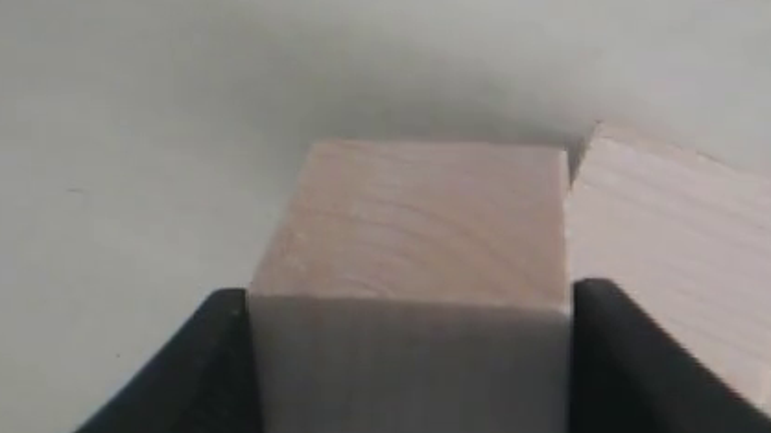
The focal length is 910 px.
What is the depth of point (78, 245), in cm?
42.8
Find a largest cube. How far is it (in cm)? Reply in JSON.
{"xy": [410, 301], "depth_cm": 10.3}
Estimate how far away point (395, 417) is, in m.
0.11
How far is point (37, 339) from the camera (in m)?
0.43
